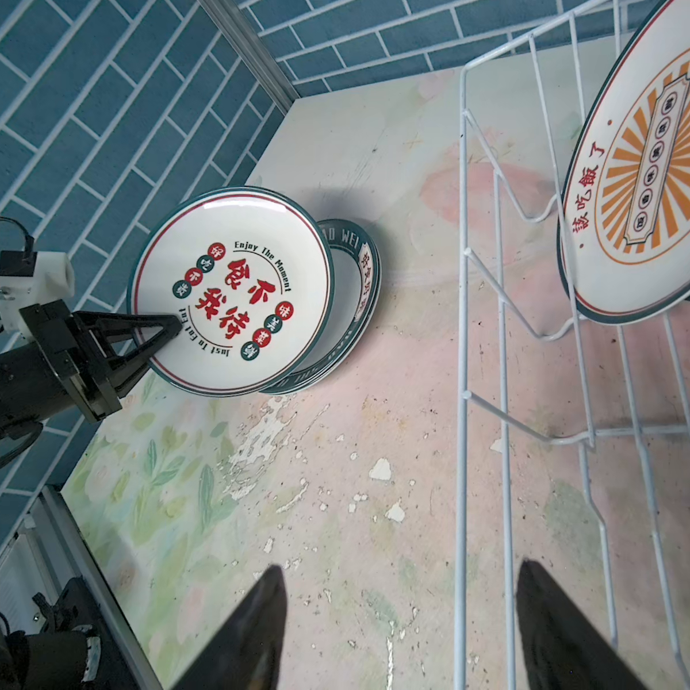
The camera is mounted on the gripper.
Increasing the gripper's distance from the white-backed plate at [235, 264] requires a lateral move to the right.
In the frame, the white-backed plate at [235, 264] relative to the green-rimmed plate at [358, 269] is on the left.
